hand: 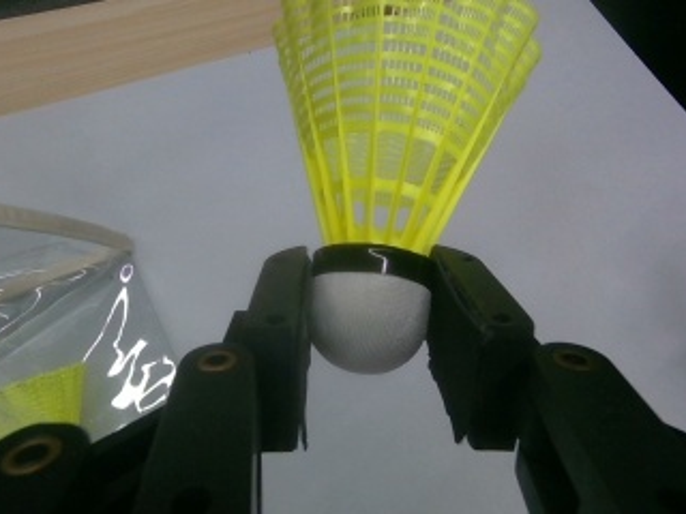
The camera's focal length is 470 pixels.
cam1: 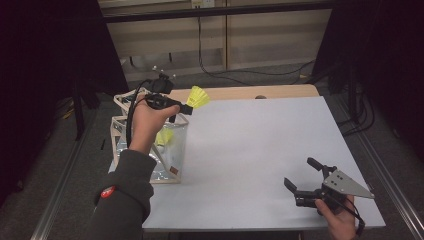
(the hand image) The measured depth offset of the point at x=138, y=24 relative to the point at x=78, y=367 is 115 mm.
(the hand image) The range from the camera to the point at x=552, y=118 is 437 mm.
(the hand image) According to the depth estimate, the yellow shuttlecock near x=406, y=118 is 81 mm from the camera.
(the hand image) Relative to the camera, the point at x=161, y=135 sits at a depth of 318 mm.
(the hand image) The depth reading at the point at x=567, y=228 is 394 mm.
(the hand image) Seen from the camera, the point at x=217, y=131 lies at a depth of 332 mm.
